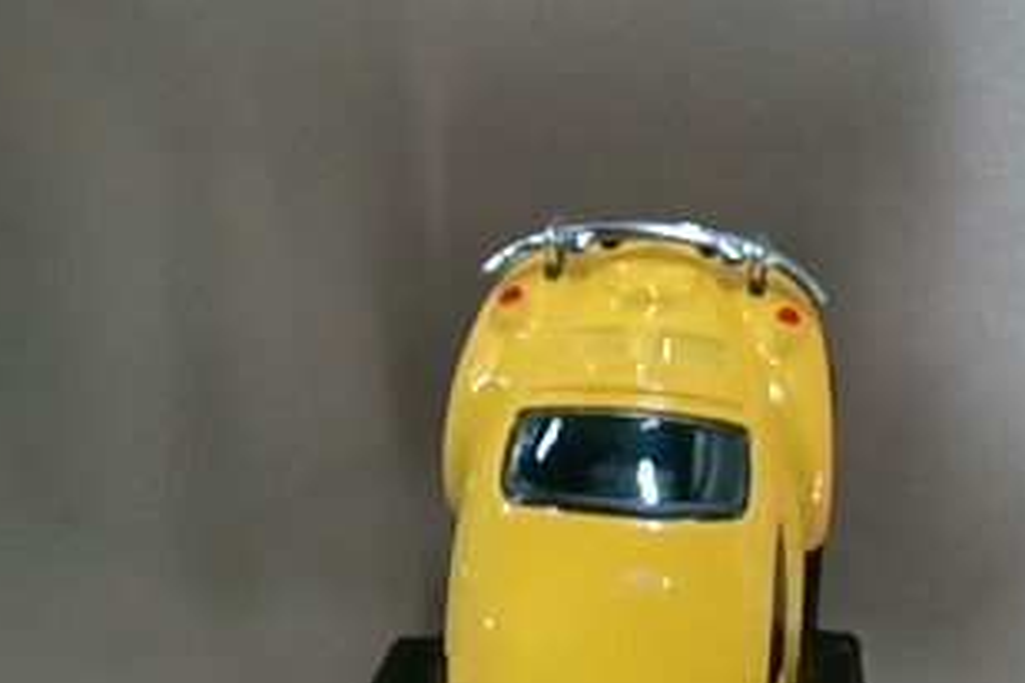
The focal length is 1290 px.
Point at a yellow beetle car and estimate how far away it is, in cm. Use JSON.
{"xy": [641, 386], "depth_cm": 13.5}
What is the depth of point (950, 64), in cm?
15.9
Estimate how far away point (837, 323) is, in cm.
16.5
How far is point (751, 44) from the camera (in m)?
0.16
